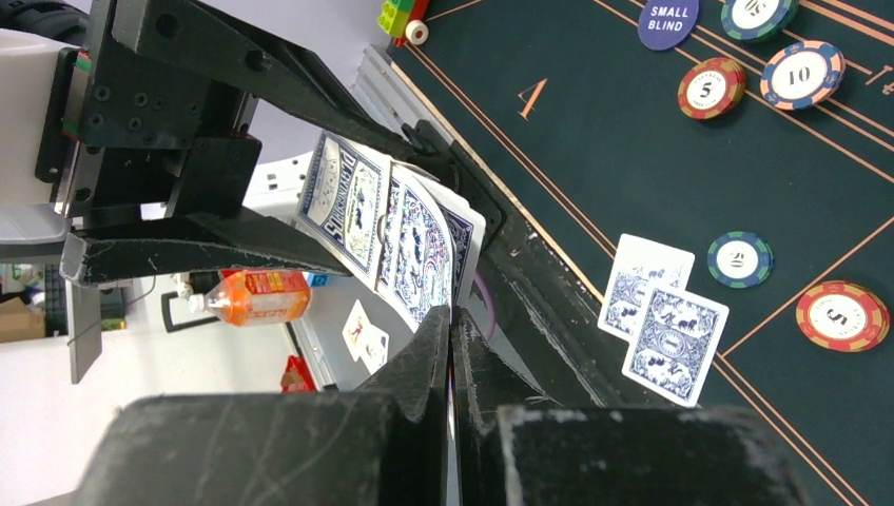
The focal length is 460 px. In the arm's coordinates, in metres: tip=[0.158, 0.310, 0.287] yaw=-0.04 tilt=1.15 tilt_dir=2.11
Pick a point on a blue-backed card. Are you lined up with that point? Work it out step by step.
Blue-backed card: pixel (681, 320)
Spot straight below the gripper: (749, 308)
Offset right in the picture ≈ -0.048 m
Offset up in the picture ≈ -0.012 m
Picture right, in the arm's axes = (cos(yaw), sin(yaw)) = (cos(-0.04), sin(-0.04)) = (0.999, -0.040)
Picture up, in the arm's axes = (-sin(yaw), cos(yaw)) = (0.040, 0.999)
Move = offset right × picture right + offset up × picture up = -0.048 × (0.999, -0.040) + (-0.012) × (0.040, 0.999) = (-0.048, -0.010) m
Target = tip + move = (0.158, 0.310) + (-0.048, -0.010) = (0.110, 0.300) m
Distance to move = √((-0.048)² + (-0.010)²) = 0.049 m
Lined up (within 0.02 m)? 0.049 ≥ 0.02, so no
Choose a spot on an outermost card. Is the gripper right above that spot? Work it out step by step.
Outermost card: pixel (649, 263)
Spot straight below the gripper: (749, 308)
Offset right in the picture ≈ -0.070 m
Offset up in the picture ≈ 0.034 m
Picture right, in the arm's axes = (cos(yaw), sin(yaw)) = (cos(-0.04), sin(-0.04)) = (0.999, -0.040)
Picture up, in the arm's axes = (-sin(yaw), cos(yaw)) = (0.040, 0.999)
Move = offset right × picture right + offset up × picture up = -0.070 × (0.999, -0.040) + 0.034 × (0.040, 0.999) = (-0.069, 0.037) m
Target = tip + move = (0.158, 0.310) + (-0.069, 0.037) = (0.089, 0.347) m
Distance to move = √((-0.069)² + 0.037²) = 0.078 m
Lined up (within 0.02 m)? 0.078 ≥ 0.02, so no
